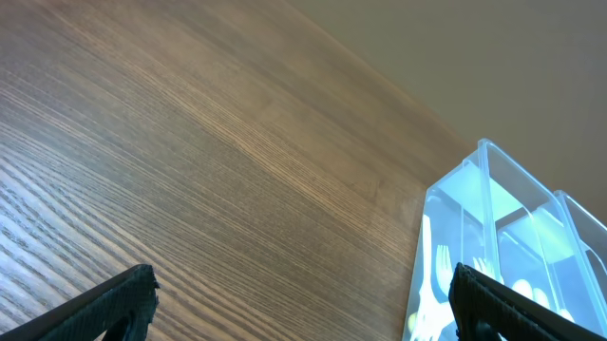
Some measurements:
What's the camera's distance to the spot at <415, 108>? Roughly 57.4 cm
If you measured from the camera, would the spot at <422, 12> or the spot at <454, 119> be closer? The spot at <422, 12>
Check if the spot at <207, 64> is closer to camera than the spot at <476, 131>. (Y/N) Y
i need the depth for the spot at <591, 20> Roughly 44.1 cm
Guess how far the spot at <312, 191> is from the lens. Roughly 31.3 cm
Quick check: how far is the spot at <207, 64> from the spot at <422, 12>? Roughly 36.7 cm
